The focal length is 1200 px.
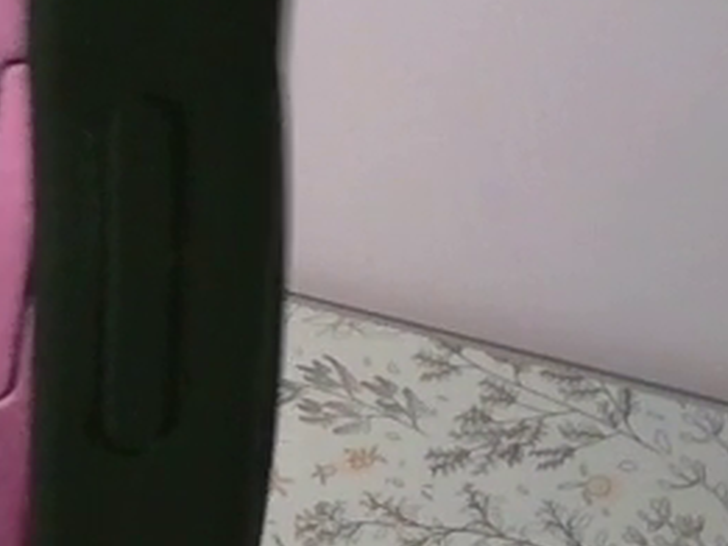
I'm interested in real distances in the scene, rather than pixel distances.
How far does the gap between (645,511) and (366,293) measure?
0.541 feet

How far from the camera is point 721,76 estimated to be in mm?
374

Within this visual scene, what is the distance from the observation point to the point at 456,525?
1.558ft

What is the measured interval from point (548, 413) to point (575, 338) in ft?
0.121

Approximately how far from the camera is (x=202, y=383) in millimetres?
61

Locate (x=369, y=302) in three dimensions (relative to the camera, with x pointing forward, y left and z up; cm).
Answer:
(56.7, -0.1, -1.4)

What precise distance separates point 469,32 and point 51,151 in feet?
1.197

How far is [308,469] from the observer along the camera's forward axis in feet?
1.668

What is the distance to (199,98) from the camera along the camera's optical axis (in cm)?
5.7

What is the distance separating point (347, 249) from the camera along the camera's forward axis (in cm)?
54.5

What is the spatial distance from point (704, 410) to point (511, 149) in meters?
0.131

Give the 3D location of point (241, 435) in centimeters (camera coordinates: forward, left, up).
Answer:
(6.3, 0.7, -0.9)

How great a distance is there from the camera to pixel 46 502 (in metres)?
0.061

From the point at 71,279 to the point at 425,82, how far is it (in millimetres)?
388

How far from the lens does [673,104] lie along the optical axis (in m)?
0.393

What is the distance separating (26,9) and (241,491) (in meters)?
0.028

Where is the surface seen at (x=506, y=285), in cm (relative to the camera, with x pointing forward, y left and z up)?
(51.1, -5.7, -0.5)

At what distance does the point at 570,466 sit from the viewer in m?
0.481
